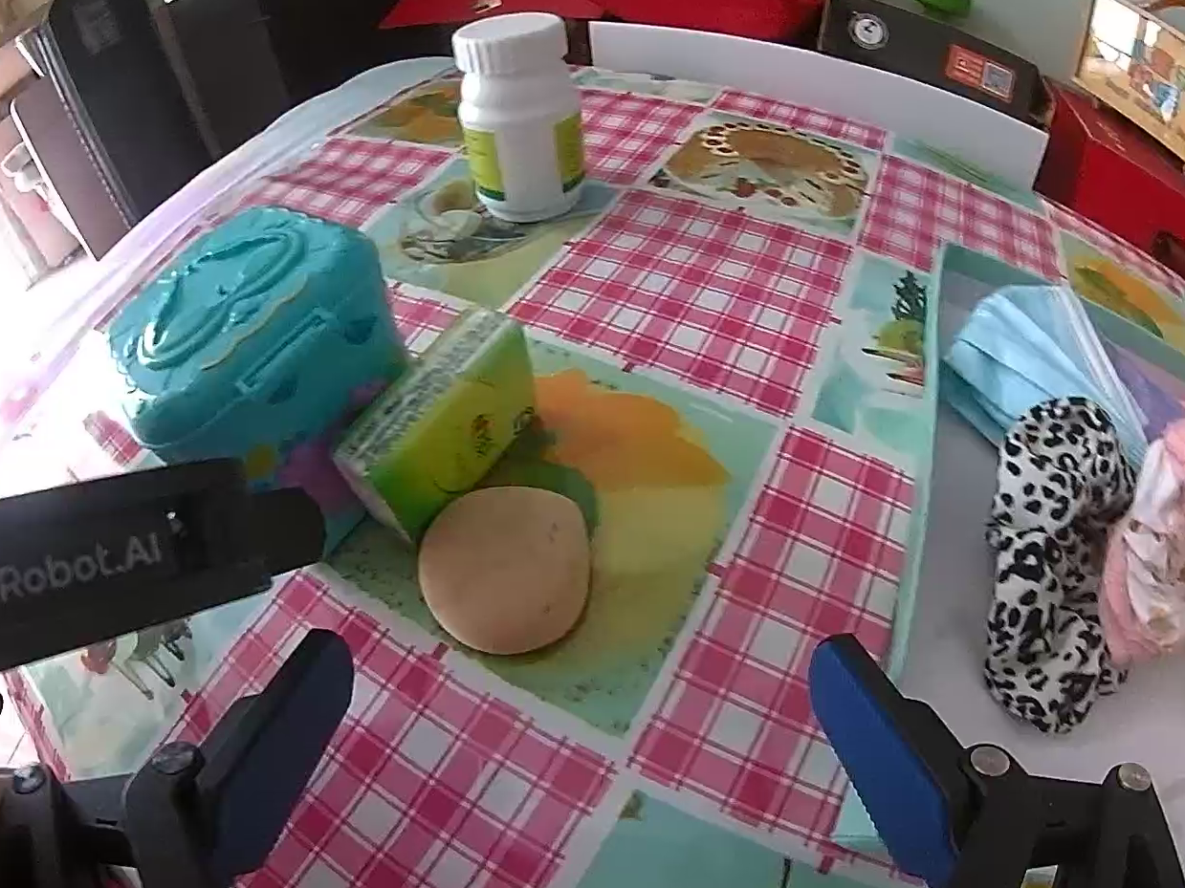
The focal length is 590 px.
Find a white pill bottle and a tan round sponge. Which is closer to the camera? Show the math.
White pill bottle: pixel (518, 113), depth ≈ 22.9 cm
Tan round sponge: pixel (506, 570), depth ≈ 15.9 cm
Comparison: 15.9 < 22.9
Closer: tan round sponge
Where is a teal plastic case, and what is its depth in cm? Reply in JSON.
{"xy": [250, 343], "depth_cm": 12.0}
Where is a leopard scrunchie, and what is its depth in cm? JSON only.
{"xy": [1048, 558], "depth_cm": 11.9}
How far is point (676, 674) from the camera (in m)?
0.152
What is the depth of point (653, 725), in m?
0.145
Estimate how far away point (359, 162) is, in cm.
34.4
